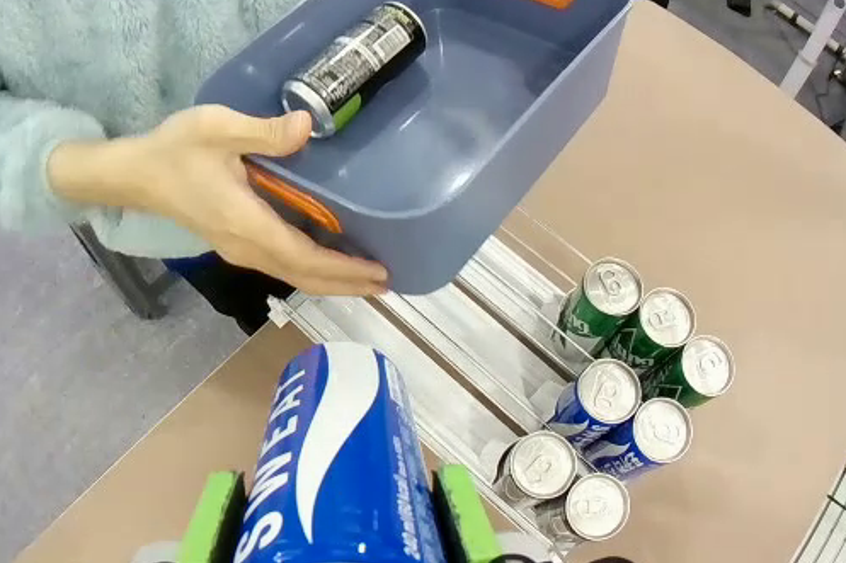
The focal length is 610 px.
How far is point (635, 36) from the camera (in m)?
0.77
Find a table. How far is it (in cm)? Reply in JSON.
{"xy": [766, 182], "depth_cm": 65.4}
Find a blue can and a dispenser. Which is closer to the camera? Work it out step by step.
Blue can: at (334, 463), depth: about 13.1 cm
Dispenser: at (467, 349), depth: about 60.5 cm
Compare the depths: 13.1 < 60.5
Answer: blue can
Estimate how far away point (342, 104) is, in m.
0.45
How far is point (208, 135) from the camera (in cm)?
34.2
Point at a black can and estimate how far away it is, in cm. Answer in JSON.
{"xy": [356, 58], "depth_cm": 44.0}
